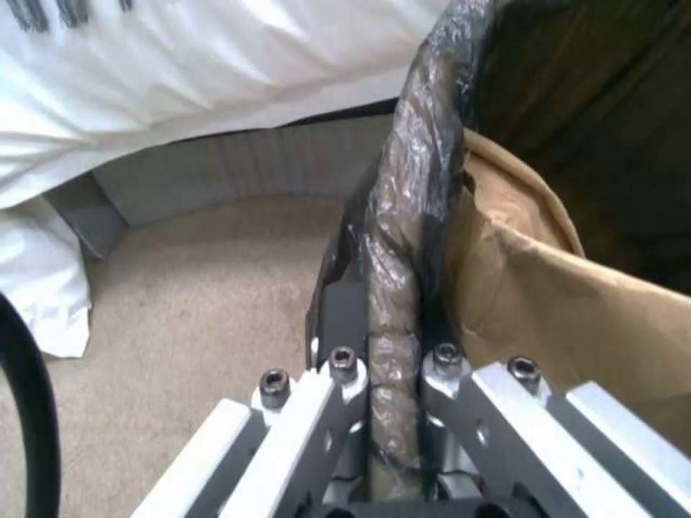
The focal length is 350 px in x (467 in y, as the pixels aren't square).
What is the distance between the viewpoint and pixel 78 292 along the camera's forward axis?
725mm

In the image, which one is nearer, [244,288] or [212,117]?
[212,117]

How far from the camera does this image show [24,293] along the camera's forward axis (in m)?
0.670

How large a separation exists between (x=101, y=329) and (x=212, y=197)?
0.311 meters

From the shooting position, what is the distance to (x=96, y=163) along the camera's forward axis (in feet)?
2.093

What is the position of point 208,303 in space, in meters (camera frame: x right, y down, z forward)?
(-0.280, 0.066, 0.719)

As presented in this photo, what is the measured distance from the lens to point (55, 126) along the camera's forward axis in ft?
1.878

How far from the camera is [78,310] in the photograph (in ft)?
2.385

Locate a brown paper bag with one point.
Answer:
(562,303)

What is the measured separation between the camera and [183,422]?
0.594 m

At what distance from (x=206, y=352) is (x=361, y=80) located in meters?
0.455

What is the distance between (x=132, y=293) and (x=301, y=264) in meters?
0.377

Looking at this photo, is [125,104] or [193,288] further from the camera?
[193,288]

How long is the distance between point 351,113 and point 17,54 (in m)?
0.519

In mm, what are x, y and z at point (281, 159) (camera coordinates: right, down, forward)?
(-139, -166, 771)

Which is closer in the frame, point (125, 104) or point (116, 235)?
point (125, 104)

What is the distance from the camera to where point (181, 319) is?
27.88 inches

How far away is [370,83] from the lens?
51.7 centimetres
